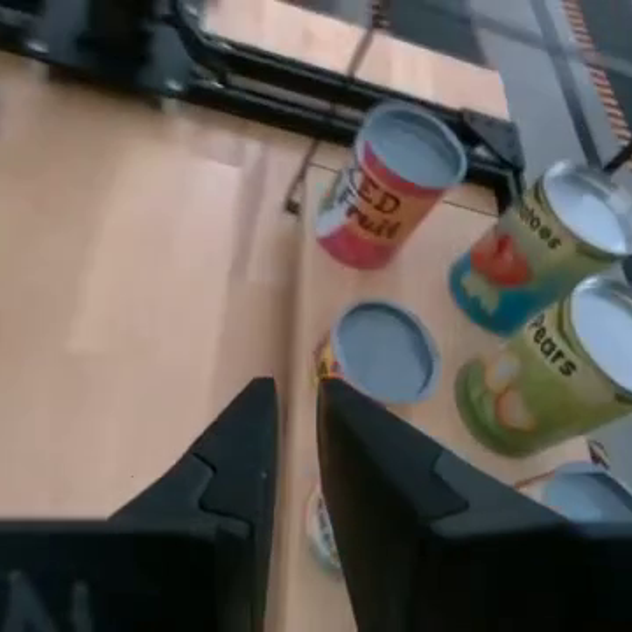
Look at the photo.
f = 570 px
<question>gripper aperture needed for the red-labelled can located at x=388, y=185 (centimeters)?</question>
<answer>Best guess: 5.4 centimeters.</answer>
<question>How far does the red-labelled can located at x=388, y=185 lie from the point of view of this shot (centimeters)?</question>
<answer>Somewhere near 32.0 centimeters.</answer>
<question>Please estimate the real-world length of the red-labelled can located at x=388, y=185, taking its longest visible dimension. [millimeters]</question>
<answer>Probably 103 millimeters.</answer>
